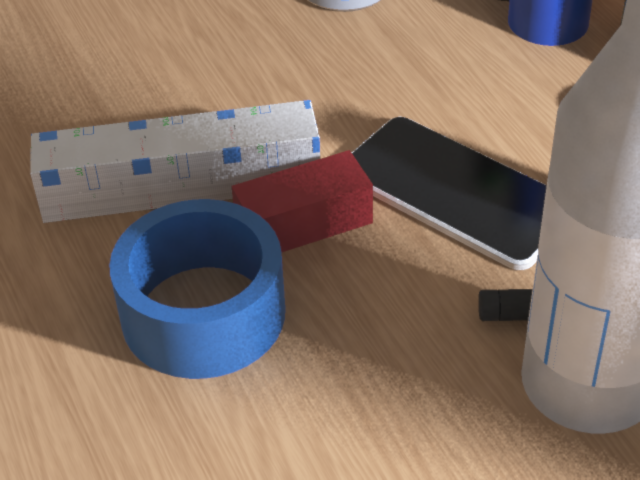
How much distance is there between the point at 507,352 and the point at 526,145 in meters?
0.181

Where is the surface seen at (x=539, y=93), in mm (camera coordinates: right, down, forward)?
(154, -103, 885)

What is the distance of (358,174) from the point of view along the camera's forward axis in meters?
0.782

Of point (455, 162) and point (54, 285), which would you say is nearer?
point (54, 285)

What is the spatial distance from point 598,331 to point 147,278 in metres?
0.274

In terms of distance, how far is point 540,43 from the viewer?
0.923m

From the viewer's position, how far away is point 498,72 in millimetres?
903

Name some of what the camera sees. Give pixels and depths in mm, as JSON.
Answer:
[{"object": "phone", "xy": [455, 190], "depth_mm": 806}]

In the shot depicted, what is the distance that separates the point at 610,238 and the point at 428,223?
22.5 cm

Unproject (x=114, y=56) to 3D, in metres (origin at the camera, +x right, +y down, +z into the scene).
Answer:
(-0.151, -0.135, 0.929)

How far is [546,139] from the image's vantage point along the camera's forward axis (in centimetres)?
85.1

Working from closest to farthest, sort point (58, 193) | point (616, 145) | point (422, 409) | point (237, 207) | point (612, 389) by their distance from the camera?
1. point (616, 145)
2. point (612, 389)
3. point (422, 409)
4. point (237, 207)
5. point (58, 193)

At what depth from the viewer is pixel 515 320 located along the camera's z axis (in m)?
0.734

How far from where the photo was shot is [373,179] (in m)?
0.816

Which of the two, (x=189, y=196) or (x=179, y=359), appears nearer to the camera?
(x=179, y=359)

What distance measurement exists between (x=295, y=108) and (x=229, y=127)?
4.5 cm

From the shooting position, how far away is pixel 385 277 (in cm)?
76.7

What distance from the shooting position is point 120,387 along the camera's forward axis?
0.713 m
